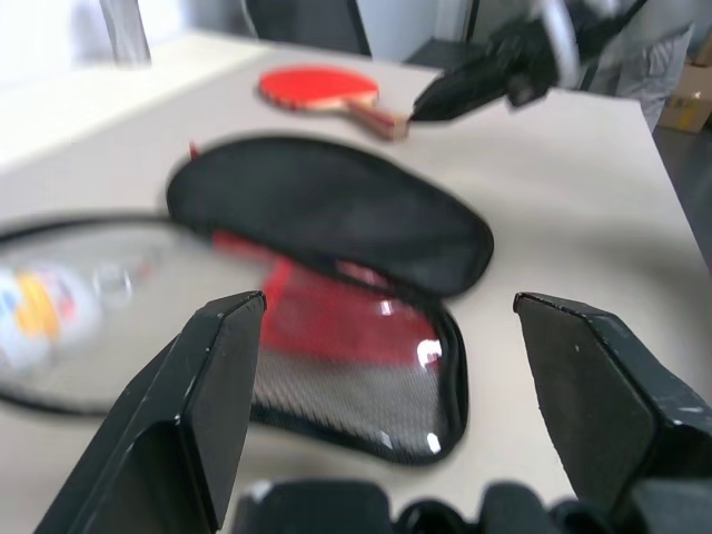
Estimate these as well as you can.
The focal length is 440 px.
The point at (250,264) lies at roughly 0.303 m from the camera.
Between the point at (689,273) and the point at (234,426), the one closer to the camera is the point at (234,426).
Measured from the camera, the point at (245,395) is 0.083 m away.
